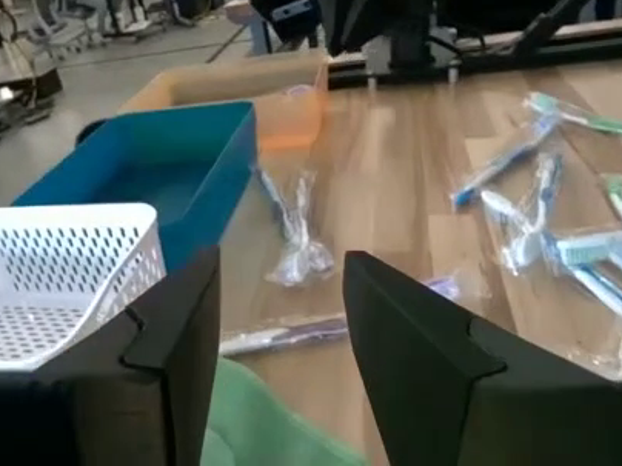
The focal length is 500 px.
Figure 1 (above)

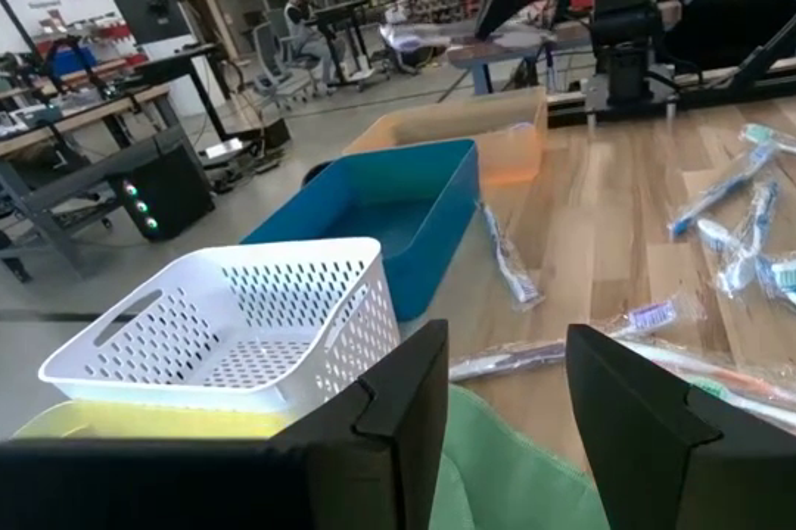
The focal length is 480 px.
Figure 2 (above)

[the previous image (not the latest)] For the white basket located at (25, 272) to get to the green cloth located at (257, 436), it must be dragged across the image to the right.
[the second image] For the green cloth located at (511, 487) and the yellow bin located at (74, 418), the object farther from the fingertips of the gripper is the yellow bin.
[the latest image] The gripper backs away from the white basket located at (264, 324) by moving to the right.
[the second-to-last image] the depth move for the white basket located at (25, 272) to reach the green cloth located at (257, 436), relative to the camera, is closer
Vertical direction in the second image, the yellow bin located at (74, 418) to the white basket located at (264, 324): up.
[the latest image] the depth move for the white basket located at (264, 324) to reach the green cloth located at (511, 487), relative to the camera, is closer
